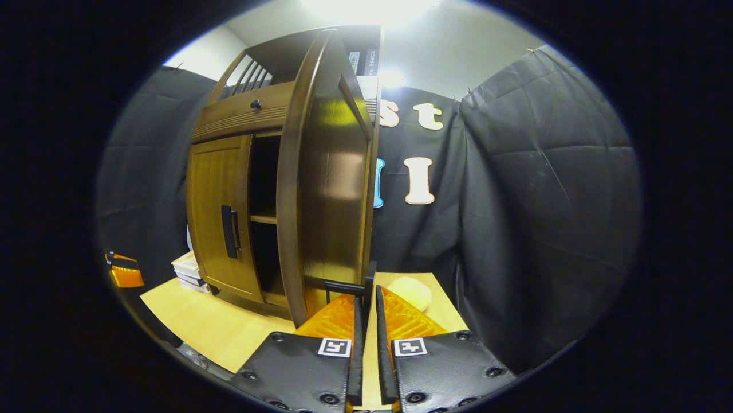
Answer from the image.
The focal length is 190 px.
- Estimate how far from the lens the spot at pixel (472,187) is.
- 937 millimeters
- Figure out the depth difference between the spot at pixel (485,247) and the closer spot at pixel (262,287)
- 329 millimeters
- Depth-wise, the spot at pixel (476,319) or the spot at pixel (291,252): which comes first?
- the spot at pixel (291,252)
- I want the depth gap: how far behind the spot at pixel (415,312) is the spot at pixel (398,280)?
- 535 millimeters
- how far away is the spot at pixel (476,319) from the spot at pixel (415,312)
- 989 millimeters
